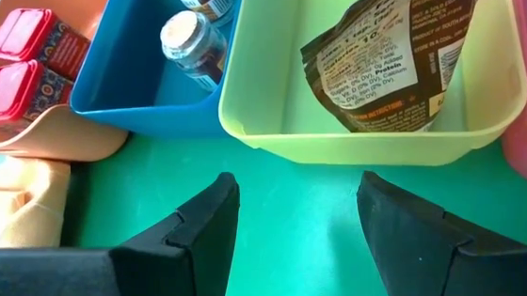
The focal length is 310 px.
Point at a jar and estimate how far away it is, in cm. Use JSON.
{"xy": [194, 42], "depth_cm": 21.4}
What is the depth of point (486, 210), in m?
0.171
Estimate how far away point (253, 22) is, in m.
0.200
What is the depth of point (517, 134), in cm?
15.0
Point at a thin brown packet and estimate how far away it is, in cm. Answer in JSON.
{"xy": [380, 61], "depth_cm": 14.6}
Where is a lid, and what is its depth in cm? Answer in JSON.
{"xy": [24, 27], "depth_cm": 24.6}
